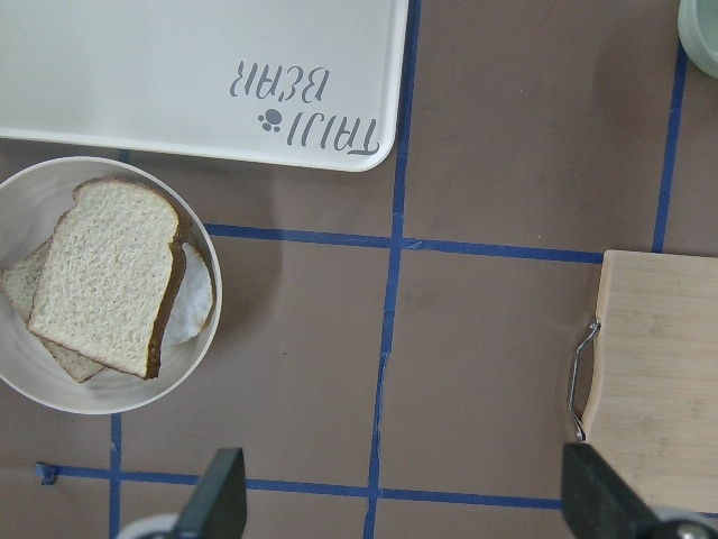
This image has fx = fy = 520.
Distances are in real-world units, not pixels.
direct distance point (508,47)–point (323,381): 34 cm
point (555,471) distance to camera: 50 cm
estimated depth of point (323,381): 48 cm
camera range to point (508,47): 45 cm
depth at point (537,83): 46 cm
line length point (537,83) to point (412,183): 14 cm
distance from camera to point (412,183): 46 cm
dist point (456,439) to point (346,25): 39 cm
